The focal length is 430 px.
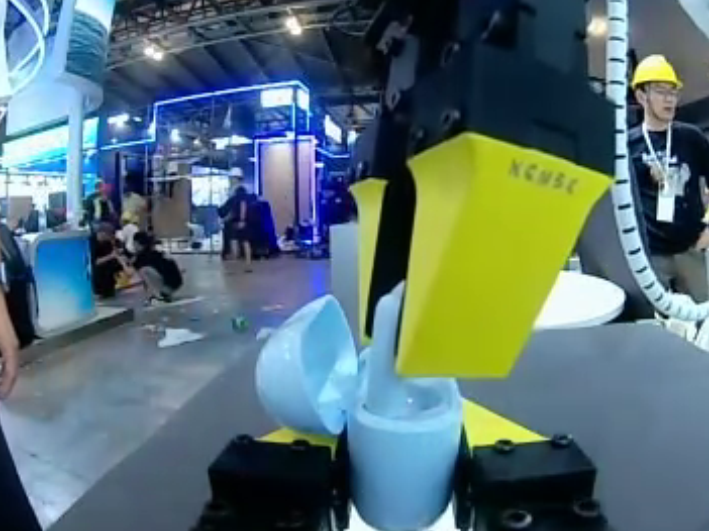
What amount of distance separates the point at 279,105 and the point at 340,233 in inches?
186.97

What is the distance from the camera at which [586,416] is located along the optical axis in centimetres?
35.4

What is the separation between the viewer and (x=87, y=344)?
8.464ft

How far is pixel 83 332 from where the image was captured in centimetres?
263.2

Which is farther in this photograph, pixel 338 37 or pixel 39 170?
pixel 338 37

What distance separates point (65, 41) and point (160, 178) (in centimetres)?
358.2

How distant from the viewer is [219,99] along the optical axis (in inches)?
222.39

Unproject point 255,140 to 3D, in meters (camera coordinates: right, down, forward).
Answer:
(-1.383, -1.692, 5.560)

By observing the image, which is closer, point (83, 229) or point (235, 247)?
point (83, 229)

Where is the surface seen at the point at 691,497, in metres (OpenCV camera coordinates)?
(0.232, 0.173, 0.197)

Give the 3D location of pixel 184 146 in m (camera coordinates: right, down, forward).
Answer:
(-2.528, -1.701, 5.740)

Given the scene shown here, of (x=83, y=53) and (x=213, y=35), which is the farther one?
(x=213, y=35)

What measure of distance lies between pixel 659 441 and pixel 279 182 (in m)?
5.57

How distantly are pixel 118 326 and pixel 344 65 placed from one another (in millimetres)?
4902

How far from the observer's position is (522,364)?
1.675ft

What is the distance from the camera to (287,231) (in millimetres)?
5620

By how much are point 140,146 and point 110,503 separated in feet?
21.58

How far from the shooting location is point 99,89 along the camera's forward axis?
110.48 inches

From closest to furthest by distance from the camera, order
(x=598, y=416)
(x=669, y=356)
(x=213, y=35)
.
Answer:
1. (x=598, y=416)
2. (x=669, y=356)
3. (x=213, y=35)

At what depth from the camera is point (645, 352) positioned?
0.48 m

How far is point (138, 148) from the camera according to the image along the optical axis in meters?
5.71

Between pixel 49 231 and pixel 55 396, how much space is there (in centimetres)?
125.8

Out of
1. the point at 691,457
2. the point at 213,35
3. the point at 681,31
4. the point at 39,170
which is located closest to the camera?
the point at 691,457
